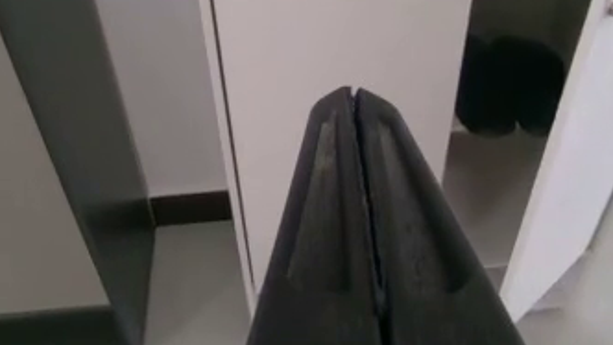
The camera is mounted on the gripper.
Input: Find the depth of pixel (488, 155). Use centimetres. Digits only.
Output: 75.7
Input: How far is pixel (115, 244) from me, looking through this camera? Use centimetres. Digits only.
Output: 63.3
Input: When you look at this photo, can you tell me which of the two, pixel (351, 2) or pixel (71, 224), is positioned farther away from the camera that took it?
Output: pixel (71, 224)
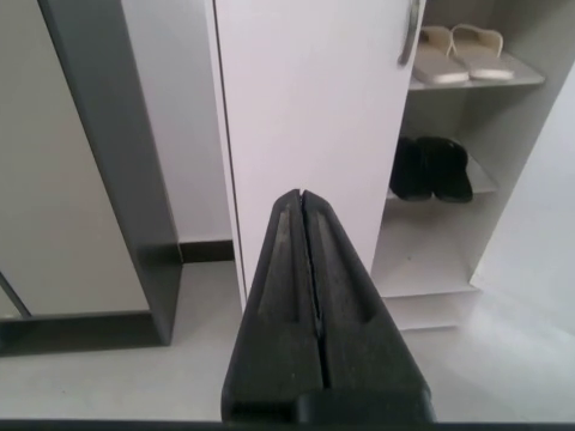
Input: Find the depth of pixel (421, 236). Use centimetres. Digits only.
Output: 69.7
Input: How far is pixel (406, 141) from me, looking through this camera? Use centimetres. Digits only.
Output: 60.9
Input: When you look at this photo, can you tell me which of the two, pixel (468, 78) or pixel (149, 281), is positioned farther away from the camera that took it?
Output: pixel (149, 281)
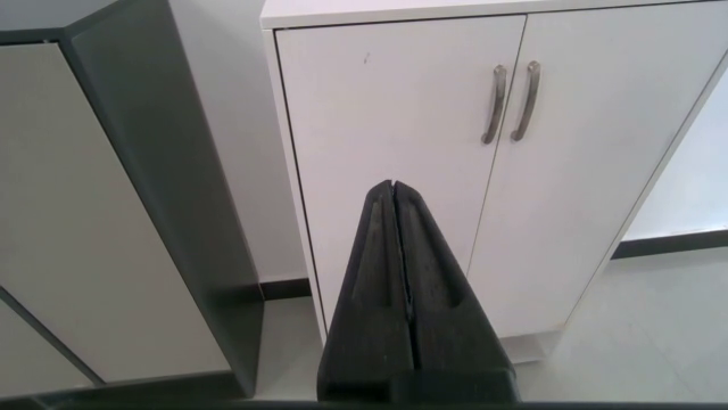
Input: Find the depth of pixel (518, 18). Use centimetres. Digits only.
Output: 27.9
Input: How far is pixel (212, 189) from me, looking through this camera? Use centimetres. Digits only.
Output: 51.5
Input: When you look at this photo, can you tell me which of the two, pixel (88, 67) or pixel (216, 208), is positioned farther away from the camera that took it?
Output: pixel (216, 208)
